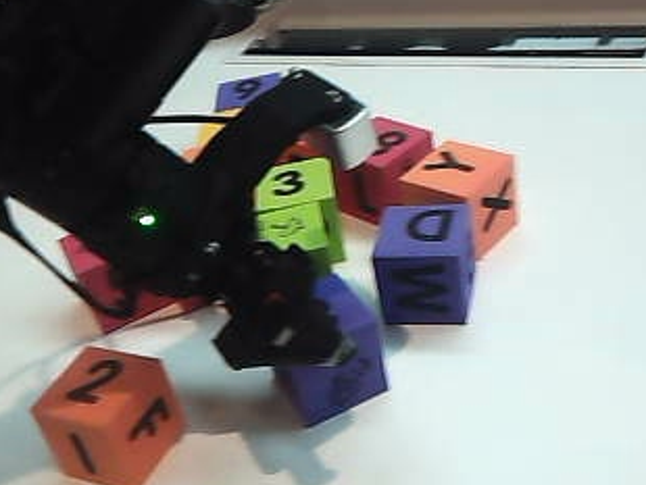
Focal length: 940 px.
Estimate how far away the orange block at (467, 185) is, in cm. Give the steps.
Real size: about 6.9 cm
Opposite edges: (428, 156), (516, 222)
Size in pixels = sqrt((516 - 428)^2 + (222 - 156)^2) = 110 px
Depth = focal length * real size / size in pixels = 940 * 6.9 / 110 = 59.0 cm
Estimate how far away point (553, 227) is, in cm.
59.3
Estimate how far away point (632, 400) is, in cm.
47.0
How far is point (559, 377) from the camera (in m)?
0.49
